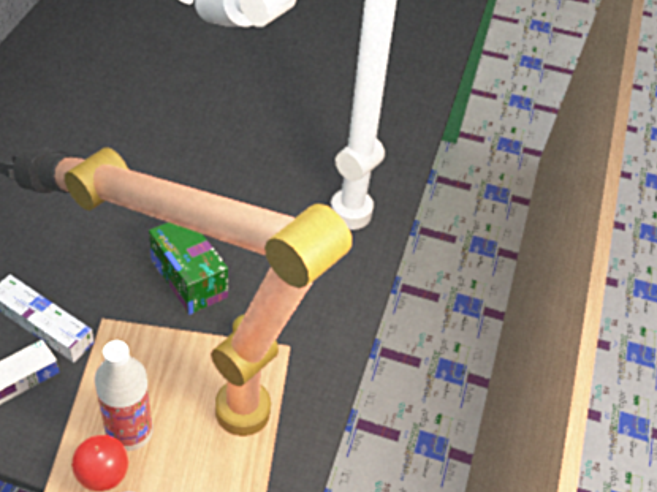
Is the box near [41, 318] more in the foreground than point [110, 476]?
no
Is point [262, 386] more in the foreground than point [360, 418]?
yes
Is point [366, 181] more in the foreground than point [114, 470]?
no
